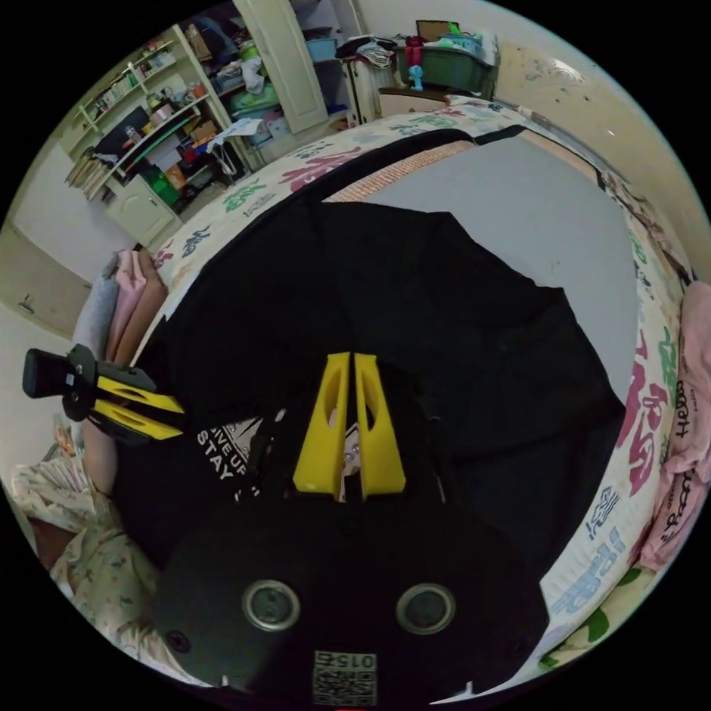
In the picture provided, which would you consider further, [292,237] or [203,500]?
[292,237]

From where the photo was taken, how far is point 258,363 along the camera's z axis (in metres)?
0.191

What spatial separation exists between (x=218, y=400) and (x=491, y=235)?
0.359 meters

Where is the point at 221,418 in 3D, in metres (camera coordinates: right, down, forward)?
(-0.133, 0.062, 0.183)

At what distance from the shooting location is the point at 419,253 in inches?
7.81

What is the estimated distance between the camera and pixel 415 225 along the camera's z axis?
0.211 m

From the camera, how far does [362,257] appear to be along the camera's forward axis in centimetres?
20.9

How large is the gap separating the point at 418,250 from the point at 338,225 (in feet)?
0.347

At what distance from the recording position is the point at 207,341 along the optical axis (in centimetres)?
20.7

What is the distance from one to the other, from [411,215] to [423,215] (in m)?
0.014

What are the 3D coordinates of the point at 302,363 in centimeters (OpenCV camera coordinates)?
(-4.6, 0.7, 18.4)

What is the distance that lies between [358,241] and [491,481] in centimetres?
25.9

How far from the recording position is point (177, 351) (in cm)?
21.2

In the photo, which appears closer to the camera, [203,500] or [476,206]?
[203,500]

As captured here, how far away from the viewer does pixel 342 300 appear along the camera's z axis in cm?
19.6

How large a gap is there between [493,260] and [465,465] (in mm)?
197

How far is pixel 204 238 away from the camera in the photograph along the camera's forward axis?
31.3cm

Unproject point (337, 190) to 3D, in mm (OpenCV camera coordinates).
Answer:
(-27, -250, 270)

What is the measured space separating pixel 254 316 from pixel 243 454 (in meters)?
0.136

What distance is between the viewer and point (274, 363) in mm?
189
